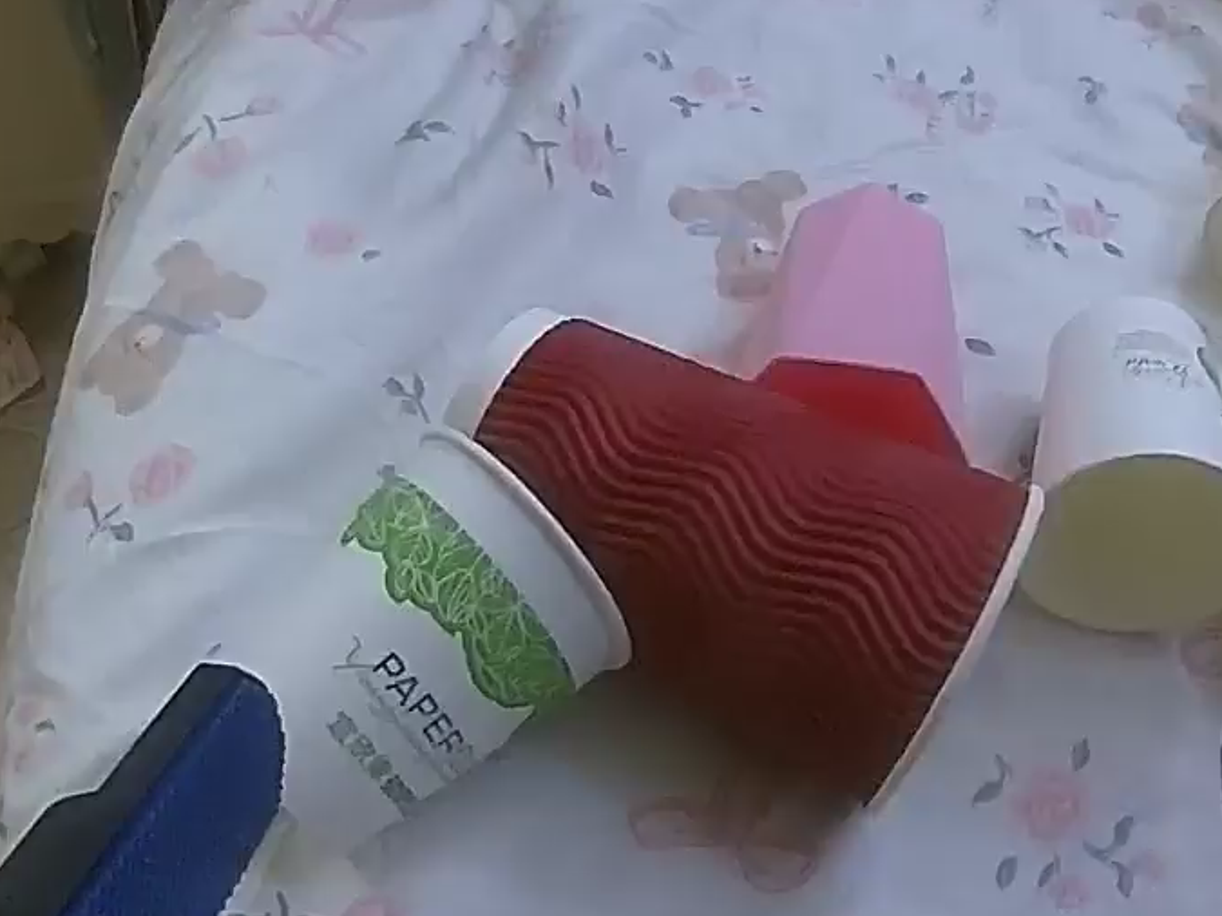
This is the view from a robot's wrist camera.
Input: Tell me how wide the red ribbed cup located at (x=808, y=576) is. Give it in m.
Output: 0.071 metres
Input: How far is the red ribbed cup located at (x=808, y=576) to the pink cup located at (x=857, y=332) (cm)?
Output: 8.4 centimetres
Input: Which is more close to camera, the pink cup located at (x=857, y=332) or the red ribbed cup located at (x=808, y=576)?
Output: the red ribbed cup
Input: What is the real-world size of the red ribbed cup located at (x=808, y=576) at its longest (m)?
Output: 0.100 metres
